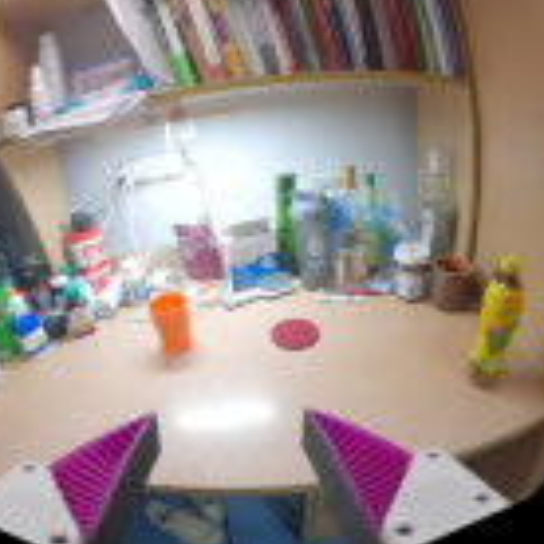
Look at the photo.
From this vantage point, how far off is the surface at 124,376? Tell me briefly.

Seen from the camera, the surface at 124,376 lies at a depth of 22.2 inches.

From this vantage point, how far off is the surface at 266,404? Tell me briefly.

Seen from the camera, the surface at 266,404 lies at a depth of 19.4 inches.

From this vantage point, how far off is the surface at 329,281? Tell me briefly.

Seen from the camera, the surface at 329,281 lies at a depth of 32.1 inches.

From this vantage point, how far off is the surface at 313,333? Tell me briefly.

Seen from the camera, the surface at 313,333 lies at a depth of 25.1 inches.

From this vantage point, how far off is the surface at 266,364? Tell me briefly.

Seen from the camera, the surface at 266,364 lies at a depth of 22.7 inches.

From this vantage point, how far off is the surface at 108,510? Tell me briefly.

Seen from the camera, the surface at 108,510 lies at a depth of 2.8 inches.

